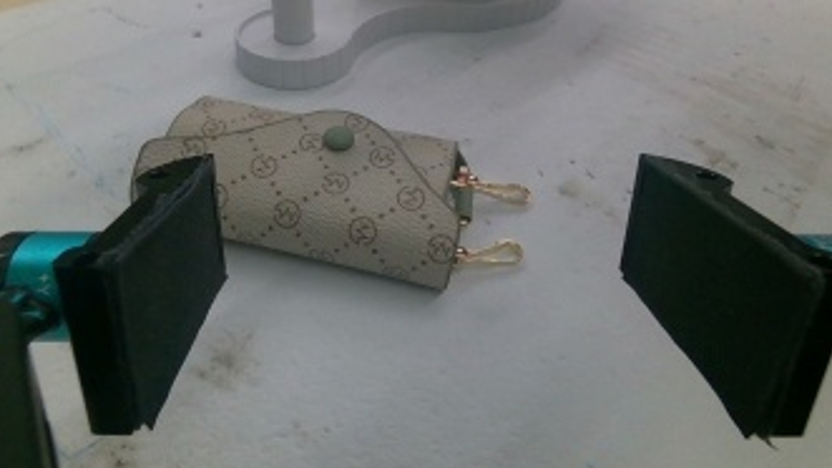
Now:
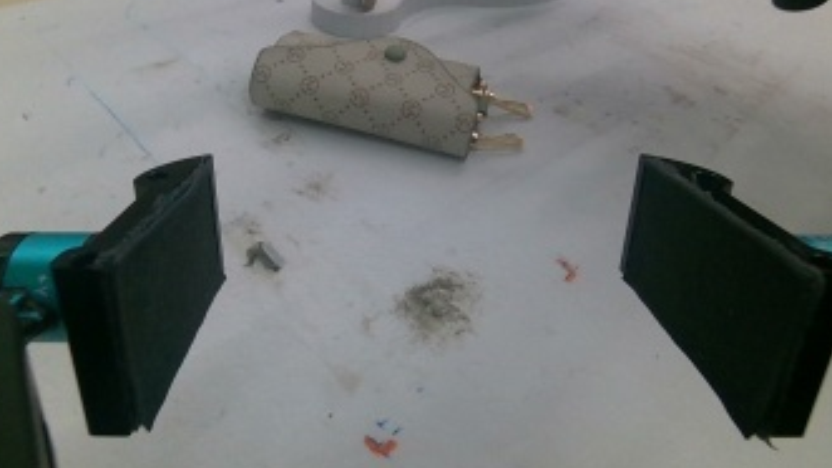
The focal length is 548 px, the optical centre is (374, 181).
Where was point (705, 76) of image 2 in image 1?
[741, 120]
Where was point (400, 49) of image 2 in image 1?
[346, 131]
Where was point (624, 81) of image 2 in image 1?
[644, 135]
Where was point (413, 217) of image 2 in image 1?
[371, 410]
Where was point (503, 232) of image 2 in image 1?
[506, 428]
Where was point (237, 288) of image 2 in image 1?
out of view
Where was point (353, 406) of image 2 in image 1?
out of view
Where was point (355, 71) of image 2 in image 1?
[281, 172]
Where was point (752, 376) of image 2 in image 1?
on the gripper
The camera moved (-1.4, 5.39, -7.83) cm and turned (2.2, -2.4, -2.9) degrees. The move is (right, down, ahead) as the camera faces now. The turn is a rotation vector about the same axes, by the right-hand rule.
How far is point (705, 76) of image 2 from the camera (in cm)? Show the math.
In image 1: (741, 120)
Lens distortion: small
Without the rotation = (741, 120) rotated by (-2.2, 2.4, 2.9) degrees = (776, 159)
Shift in y = 159 - 76 = 83 px
Pixels from centre = 159 - 181 = -22 px
Depth = (focal length * move down - pixels from centre * move ahead) / shift = (548 * 5.39 - (-22) * (-7.83)) / 83 = (2953.72 - 172.26) / 83 = 2781.46 / 83 = 33.5 cm
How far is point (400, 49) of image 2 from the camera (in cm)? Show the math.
In image 1: (346, 131)
Lens distortion: small
Without the rotation = (346, 131) rotated by (-2.2, 2.4, 2.9) degrees = (371, 151)
Shift in y = 151 - 49 = 102 px
Pixels from centre = 151 - 181 = -30 px
Depth = (focal length * move down - pixels from centre * move ahead) / shift = (548 * 5.39 - (-30) * (-7.83)) / 102 = (2953.72 - 234.9) / 102 = 2718.82 / 102 = 26.7 cm
